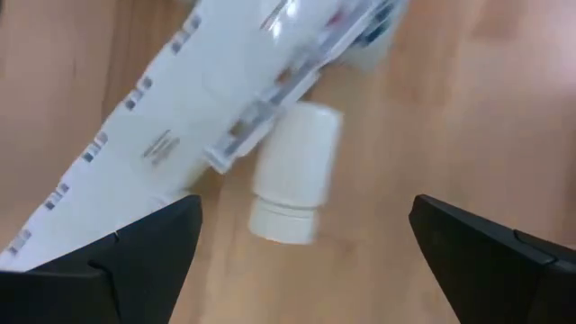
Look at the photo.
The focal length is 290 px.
Q: From the wrist camera view, how far is the long white pill organiser at (x=208, y=108) from the fingertips? [cm] Roughly is fine. Don't use digits.
A: Seven centimetres.
Q: Along the gripper's pointing direction, how far is the fingertip plane from the small white pill bottle at (x=297, y=184)? [cm] Roughly is fine. Don't use digits.
A: Six centimetres.
